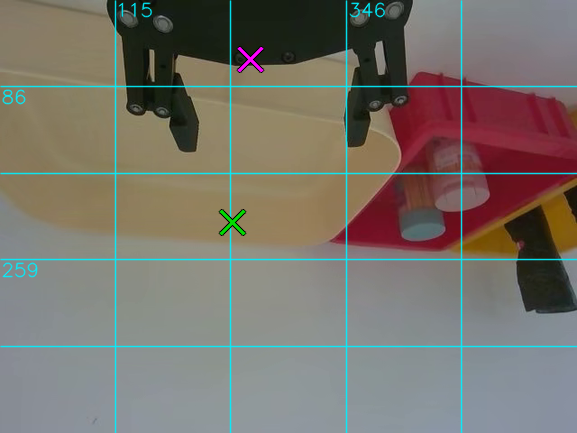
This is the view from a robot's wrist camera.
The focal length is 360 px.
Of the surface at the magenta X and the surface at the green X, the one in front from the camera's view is the surface at the magenta X.
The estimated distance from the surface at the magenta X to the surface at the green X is 36.0cm.
